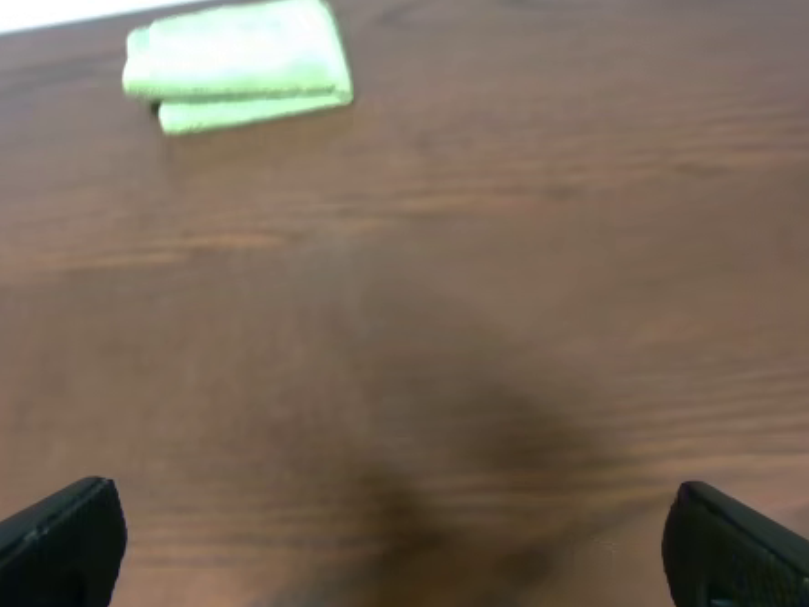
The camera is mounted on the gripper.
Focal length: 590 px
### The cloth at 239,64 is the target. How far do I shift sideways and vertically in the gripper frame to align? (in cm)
left: 10.6, up: 3.8

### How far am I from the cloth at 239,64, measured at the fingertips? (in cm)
39.9

